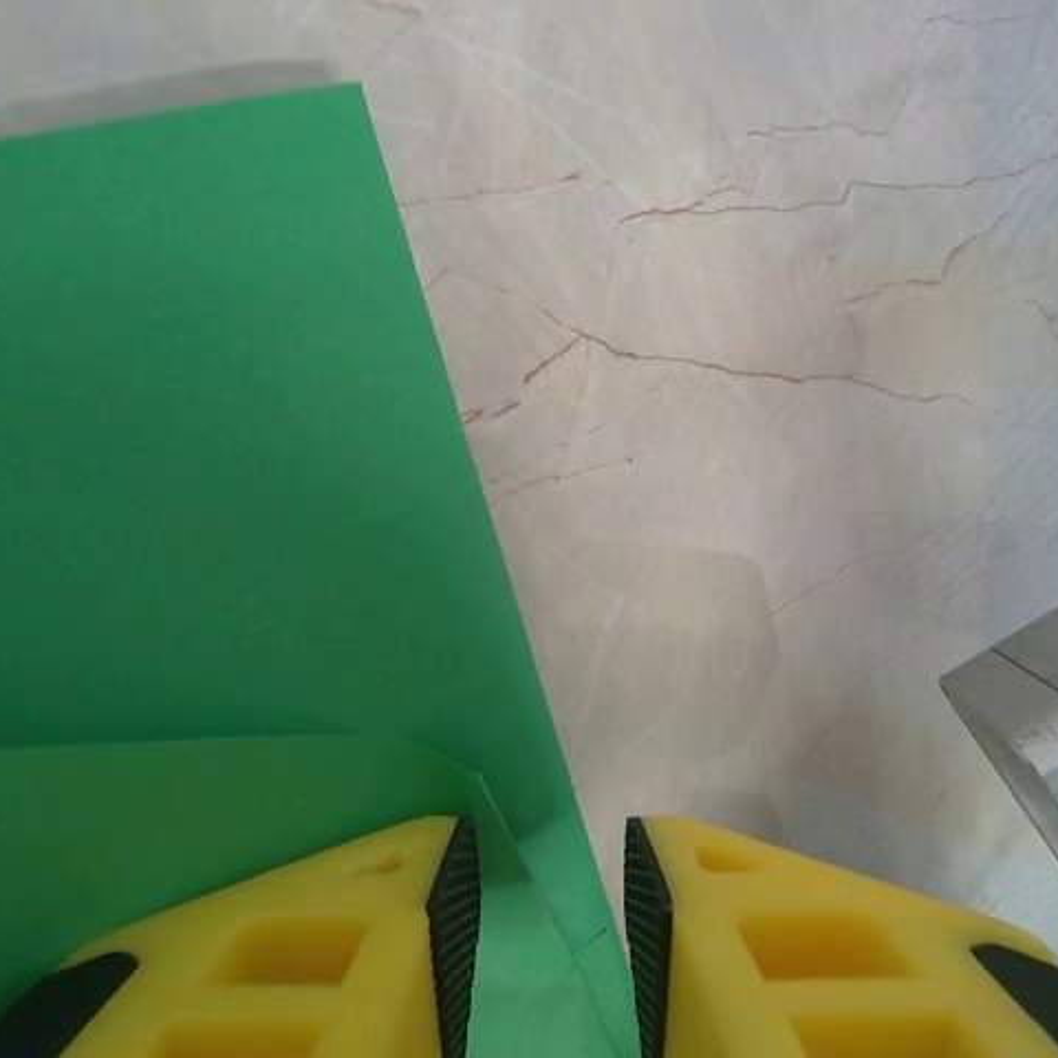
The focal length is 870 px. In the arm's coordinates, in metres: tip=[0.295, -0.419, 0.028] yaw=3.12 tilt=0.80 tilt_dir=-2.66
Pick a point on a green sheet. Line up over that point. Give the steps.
Green sheet: pixel (168, 501)
Spot straight below the gripper: (496, 833)
Gap right in the image: about -0.035 m
Gap up in the image: about 0.040 m
Image right, in the arm's axes = (cos(yaw), sin(yaw)) = (cos(3.12), sin(3.12)) = (-1.000, 0.022)
Image up, in the arm's axes = (-sin(yaw), cos(yaw)) = (-0.022, -1.000)
Move = gap right * image right + gap up * image up = -0.035 * (-1.000, 0.022) + 0.040 * (-0.022, -1.000) = (0.034, -0.041) m
New position = tip + move = (0.295, -0.419) + (0.034, -0.041) = (0.329, -0.460) m
Length of the move = sqrt(0.034^2 + (-0.041)^2) = 0.053 m
Lined up to begin with (within 0.02 m)? 0.053 >= 0.02, so no
